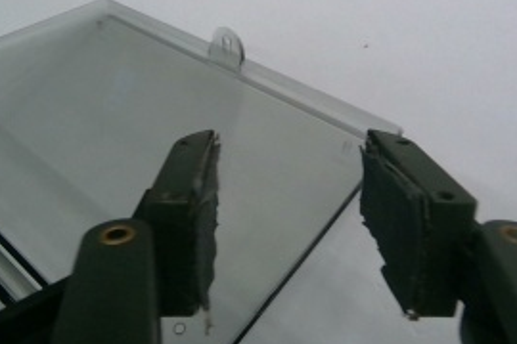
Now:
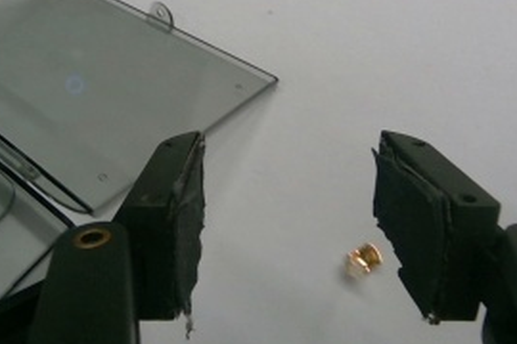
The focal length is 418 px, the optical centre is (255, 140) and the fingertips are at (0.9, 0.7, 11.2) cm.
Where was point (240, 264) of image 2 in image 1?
out of view
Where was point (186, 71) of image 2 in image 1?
[266, 122]
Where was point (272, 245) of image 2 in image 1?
out of view
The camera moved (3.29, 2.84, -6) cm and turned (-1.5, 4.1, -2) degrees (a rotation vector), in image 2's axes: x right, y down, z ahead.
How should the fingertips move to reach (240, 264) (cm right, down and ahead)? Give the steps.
In image 1: out of view, so can't triangulate
Estimated depth ≈ 17.7 cm
Right of the camera = (x - centre x) · depth / focal length = (240 - 255) · 17.7 / 418 = -0.6 cm
Down from the camera = (y - centre y) · depth / focal length = (264 - 140) · 17.7 / 418 = 5.3 cm
Offset = (right, down, depth) - fingertips = (-0.6, 5.3, 17.7) - (0.9, 0.7, 11.2) = (-1.5, 4.6, 6.5) cm
Between the fingers? no
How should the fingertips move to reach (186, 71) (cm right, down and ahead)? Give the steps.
In image 1: (266, 122)
Lens distortion: small
Without the rotation = (266, 122) rotated by (1.5, -4.1, 2) degrees = (237, 111)
Disparity in x = 237 - 186 = 51 px
Pixels from centre = 237 - 255 = -18 px
Depth = (focal length · move right - pixels from centre · move ahead) / disparity = (418 · 3.29 - (-18) · (-6)) / 51 = (1375.22 - 108) / 51 = 1267.22 / 51 = 24.8 cm
Right of the camera = (x - centre x) · depth / focal length = (186 - 255) · 24.8 / 418 = -4.1 cm
Down from the camera = (y - centre y) · depth / focal length = (71 - 140) · 24.8 / 418 = -4.1 cm
Offset = (right, down, depth) - fingertips = (-4.1, -4.1, 24.8) - (0.9, 0.7, 11.2) = (-5.0, -4.8, 13.6) cm
Between the fingers? no
